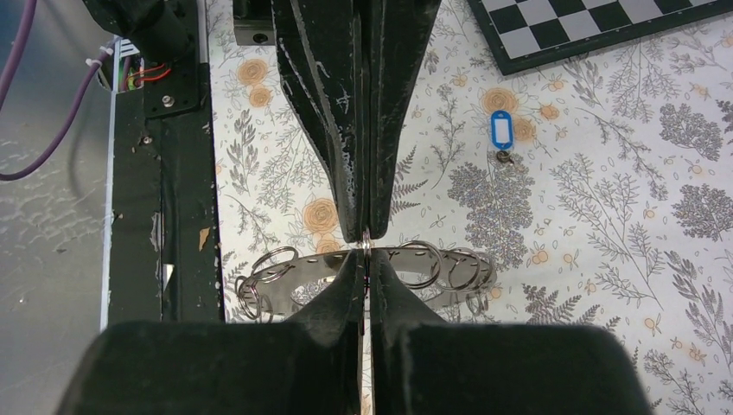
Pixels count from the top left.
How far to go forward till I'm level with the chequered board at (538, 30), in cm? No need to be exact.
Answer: 35 centimeters
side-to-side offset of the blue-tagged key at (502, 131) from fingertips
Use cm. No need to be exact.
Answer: 15 centimeters right
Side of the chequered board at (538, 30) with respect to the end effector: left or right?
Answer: right
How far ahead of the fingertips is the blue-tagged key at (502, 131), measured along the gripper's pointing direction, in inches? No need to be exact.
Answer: 10 inches
